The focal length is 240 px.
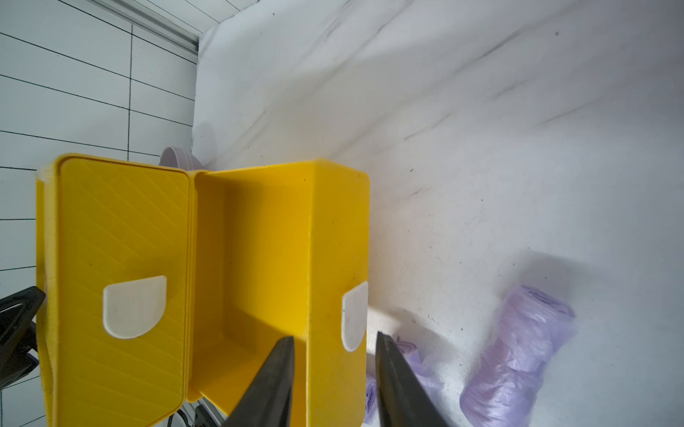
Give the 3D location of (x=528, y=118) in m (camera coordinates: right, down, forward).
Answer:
(0.149, -0.068, 0.183)

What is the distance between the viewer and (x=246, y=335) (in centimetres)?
27.0

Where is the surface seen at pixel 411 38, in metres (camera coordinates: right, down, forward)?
(0.077, -0.162, 0.238)

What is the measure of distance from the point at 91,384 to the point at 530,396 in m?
0.29

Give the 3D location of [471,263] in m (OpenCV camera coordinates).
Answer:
(0.117, 0.040, 0.205)

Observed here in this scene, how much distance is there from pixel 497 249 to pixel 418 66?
17.4 cm

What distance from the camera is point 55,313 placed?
0.460 feet

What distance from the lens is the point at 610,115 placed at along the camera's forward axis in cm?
15.8

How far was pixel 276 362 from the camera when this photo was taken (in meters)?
0.08

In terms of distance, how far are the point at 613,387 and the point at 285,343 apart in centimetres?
22.0

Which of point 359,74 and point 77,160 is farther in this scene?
point 359,74

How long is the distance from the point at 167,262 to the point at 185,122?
1.753 feet

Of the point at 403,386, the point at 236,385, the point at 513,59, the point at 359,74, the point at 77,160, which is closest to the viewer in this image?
the point at 403,386

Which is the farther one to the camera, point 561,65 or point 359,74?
point 359,74

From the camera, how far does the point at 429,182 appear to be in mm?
226

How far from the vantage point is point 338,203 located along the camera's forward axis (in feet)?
0.49

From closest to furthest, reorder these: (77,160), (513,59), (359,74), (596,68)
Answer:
1. (77,160)
2. (596,68)
3. (513,59)
4. (359,74)

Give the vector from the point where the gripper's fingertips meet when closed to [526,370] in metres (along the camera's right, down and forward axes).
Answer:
(0.127, 0.047, 0.063)

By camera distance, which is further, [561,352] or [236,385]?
[236,385]

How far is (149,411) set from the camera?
18.1 cm

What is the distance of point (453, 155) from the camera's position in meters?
0.21

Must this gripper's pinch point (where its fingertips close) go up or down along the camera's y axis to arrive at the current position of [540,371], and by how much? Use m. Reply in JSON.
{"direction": "down", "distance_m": 0.047}

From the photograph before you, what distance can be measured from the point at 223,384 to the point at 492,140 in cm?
30.9

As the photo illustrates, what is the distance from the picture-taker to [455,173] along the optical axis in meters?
0.21

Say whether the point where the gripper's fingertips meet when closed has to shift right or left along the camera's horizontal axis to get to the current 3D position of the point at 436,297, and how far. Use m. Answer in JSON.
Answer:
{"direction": "right", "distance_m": 0.094}

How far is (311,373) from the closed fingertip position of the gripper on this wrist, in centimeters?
5.1

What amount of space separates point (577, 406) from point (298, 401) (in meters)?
0.20
